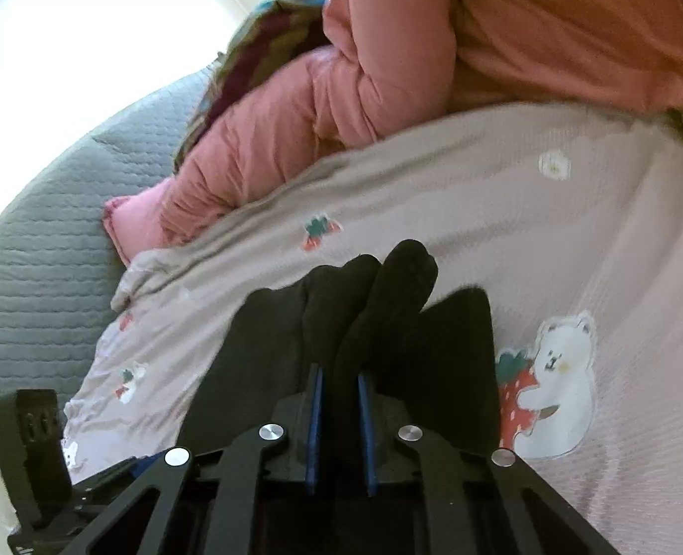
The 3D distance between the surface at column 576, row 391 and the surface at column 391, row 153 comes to 0.33 m.
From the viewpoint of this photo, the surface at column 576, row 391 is 0.12 m away.
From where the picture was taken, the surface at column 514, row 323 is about 0.17 m away.
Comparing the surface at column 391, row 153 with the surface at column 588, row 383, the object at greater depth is the surface at column 391, row 153.
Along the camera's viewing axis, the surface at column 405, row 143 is 0.36 m out.
